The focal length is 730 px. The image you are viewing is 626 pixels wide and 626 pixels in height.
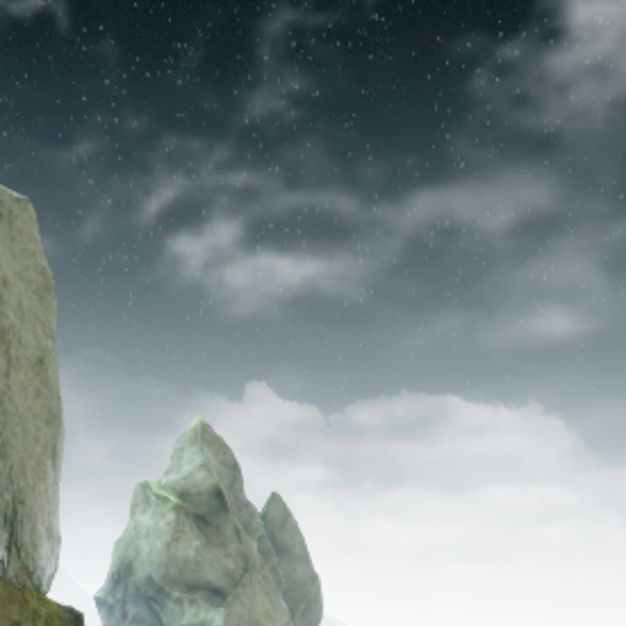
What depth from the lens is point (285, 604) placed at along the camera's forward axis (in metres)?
60.7

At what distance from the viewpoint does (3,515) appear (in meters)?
11.9

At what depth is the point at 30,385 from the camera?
560 inches

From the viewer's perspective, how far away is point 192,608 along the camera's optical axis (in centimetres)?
5322

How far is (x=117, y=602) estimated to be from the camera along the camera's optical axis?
56.0m

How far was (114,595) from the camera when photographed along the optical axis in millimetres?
56388

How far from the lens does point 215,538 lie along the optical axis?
57.6m

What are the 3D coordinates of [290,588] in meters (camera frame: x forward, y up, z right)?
(66.01, -25.25, -2.60)

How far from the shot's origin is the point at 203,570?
5487 cm

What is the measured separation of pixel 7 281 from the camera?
1407 centimetres
